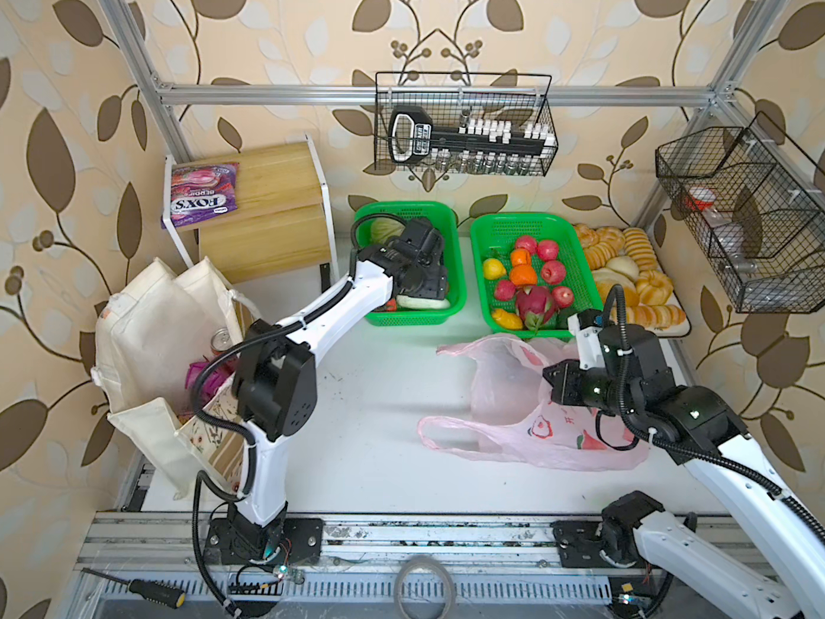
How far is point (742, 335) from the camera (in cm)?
88.7
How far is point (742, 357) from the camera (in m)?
0.880
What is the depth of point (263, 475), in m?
0.590
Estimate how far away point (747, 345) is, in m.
0.878
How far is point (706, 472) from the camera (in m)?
0.465
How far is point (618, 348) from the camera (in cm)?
54.2
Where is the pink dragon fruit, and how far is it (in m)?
(535, 304), 0.967 m
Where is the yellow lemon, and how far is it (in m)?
(493, 269), 1.091 m
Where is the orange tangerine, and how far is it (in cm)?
(523, 274), 106.2 cm
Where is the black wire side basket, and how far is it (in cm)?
(781, 237), 73.8 cm
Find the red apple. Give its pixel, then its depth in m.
(554, 273), 1.068 m
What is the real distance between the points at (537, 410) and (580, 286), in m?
0.426
